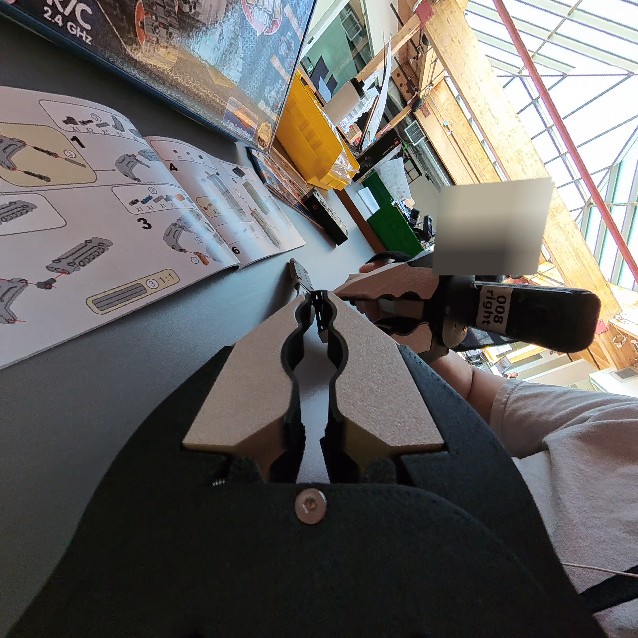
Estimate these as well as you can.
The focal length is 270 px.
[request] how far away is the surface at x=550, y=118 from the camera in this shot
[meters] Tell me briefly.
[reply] That's 4.859 metres.
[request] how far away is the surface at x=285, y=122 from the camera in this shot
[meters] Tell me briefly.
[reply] That's 0.562 metres.
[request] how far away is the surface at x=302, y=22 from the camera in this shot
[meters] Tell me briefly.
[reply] That's 0.300 metres.
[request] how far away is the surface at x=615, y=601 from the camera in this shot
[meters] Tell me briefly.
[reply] That's 0.188 metres.
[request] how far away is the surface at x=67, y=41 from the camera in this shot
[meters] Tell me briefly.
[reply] That's 0.162 metres.
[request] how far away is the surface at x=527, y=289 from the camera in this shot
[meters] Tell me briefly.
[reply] That's 0.207 metres.
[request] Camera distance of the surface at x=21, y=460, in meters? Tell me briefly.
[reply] Somewhere near 0.085 metres.
